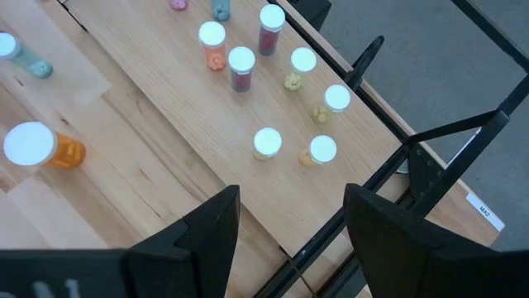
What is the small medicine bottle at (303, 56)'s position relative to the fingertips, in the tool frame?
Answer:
I'd say 25 mm right, 50 mm up and 195 mm forward.
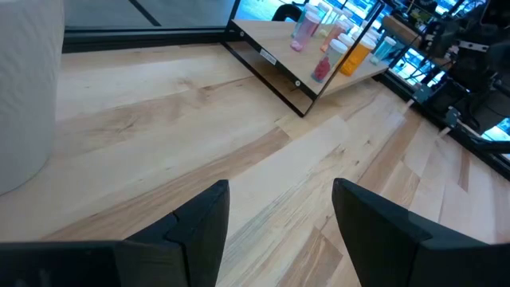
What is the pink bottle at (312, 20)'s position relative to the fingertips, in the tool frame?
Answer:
I'd say 78 mm right, 106 mm up and 365 mm forward.
